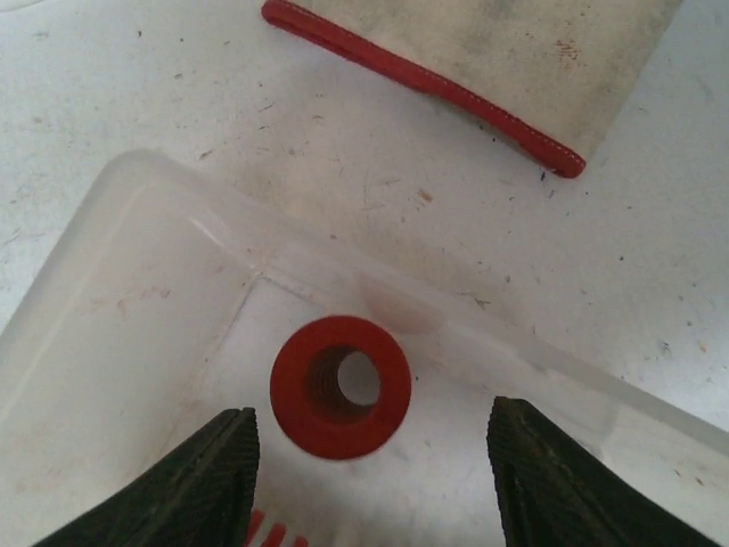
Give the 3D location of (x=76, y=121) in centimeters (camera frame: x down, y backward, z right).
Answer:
(-5.8, -17.0, -11.1)

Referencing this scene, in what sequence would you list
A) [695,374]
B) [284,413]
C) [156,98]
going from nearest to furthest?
[284,413] → [695,374] → [156,98]

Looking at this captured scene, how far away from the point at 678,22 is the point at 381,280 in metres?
0.14

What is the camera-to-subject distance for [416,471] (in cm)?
13.6

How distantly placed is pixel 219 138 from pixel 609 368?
0.15m

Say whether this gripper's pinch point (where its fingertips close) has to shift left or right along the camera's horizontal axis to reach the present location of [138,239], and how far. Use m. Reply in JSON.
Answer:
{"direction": "left", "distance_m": 0.050}

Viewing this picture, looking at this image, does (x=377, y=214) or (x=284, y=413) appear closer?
(x=284, y=413)

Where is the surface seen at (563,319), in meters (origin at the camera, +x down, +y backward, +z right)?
(0.015, -0.141, 0.065)

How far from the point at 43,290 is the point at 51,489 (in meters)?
0.06

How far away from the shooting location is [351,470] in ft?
0.45

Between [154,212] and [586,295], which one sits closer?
[154,212]

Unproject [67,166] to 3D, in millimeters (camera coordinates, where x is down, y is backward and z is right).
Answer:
(-40, -167, -112)

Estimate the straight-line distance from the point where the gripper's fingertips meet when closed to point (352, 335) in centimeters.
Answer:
2.0

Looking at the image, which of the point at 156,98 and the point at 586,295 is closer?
the point at 586,295

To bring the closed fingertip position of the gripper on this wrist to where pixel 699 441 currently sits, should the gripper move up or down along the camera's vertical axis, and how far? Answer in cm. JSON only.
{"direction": "down", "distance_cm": 1.8}

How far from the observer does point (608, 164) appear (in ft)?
0.49

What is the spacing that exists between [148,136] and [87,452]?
0.11 metres

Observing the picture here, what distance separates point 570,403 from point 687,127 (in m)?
0.10

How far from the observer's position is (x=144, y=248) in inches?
3.94

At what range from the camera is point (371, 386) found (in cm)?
14.1

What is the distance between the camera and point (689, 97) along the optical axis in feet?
0.49

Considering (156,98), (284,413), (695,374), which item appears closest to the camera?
(284,413)

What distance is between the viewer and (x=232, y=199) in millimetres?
158

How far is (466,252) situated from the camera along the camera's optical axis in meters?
0.15

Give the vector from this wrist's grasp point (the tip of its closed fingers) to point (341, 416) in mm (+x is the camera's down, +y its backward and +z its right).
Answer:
(-1, -3, -5)

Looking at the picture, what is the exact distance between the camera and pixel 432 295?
0.14 meters

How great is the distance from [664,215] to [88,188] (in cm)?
20.3
